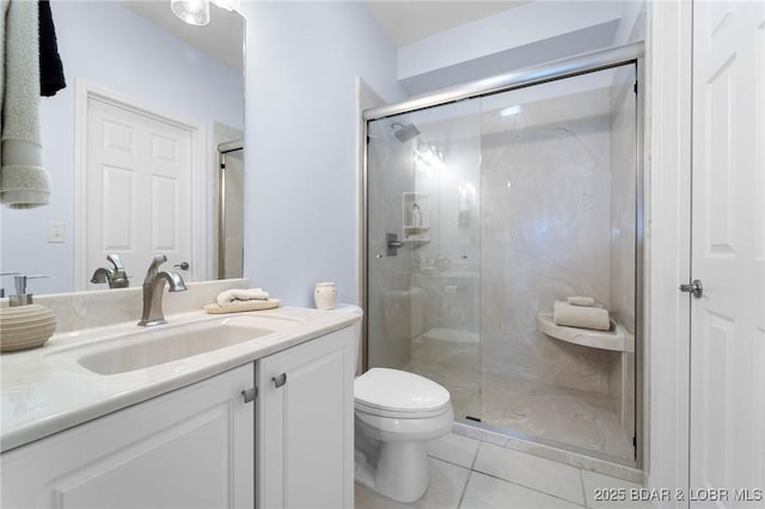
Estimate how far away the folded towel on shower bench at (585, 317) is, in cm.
206.4
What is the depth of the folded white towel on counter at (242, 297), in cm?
115.1
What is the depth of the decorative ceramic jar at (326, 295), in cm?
154.5
